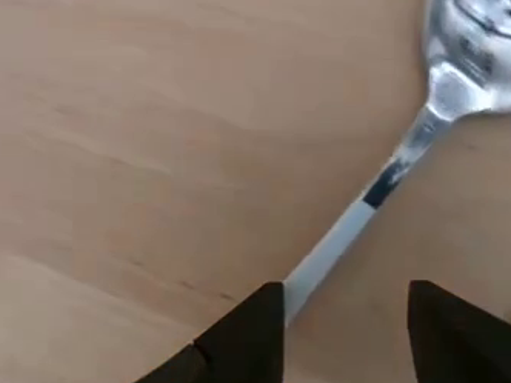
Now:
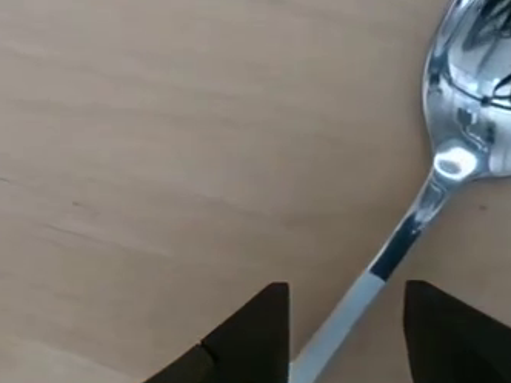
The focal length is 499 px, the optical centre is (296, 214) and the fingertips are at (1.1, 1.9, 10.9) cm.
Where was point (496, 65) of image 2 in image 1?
out of view
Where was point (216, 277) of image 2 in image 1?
[208, 198]
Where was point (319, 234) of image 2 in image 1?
[313, 161]
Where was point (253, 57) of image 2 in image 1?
out of view
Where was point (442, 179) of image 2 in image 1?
[433, 115]
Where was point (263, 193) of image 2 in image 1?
[260, 113]
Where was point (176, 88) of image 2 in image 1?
out of view
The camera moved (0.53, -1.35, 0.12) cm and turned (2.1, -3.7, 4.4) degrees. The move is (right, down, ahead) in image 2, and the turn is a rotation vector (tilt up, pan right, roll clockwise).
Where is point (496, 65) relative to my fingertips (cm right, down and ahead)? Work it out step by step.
Match in image 1: out of view, so can't triangulate
Depth by eye ≈ 9.6 cm
Right of the camera = (x - centre x) * depth / focal length = (496 - 296) * 9.6 / 499 = 3.8 cm
Down from the camera = (y - centre y) * depth / focal length = (65 - 214) * 9.6 / 499 = -2.9 cm
Offset = (right, down, depth) - fingertips = (3.8, -2.9, 9.6) - (1.1, 1.9, 10.9) = (2.7, -4.8, -1.3) cm
Is that point where the fingertips would close? no
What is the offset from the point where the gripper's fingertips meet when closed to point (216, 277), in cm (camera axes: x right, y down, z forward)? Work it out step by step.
Match in image 1: (208, 198)
Lens distortion: small
Corrected for the turn = (208, 198) rotated by (-2.1, 3.7, -4.4) degrees = (241, 222)
Parallax in y = 222 - 277 = -55 px
Pixels from centre = 222 - 214 = 8 px
Depth = (focal length * move down - pixels from centre * move ahead) / parallax = (499 * (-1.35) - 8 * 0.12) / (-55) = (-673.65 - 0.96) / (-55) = -674.61 / (-55) = 12.3 cm
Right of the camera = (x - centre x) * depth / focal length = (216 - 296) * 12.3 / 499 = -2.0 cm
Down from the camera = (y - centre y) * depth / focal length = (277 - 214) * 12.3 / 499 = 1.6 cm
Offset = (right, down, depth) - fingertips = (-2.0, 1.6, 12.3) - (1.1, 1.9, 10.9) = (-3.1, -0.3, 1.4) cm
Is that point where the fingertips would close? maybe
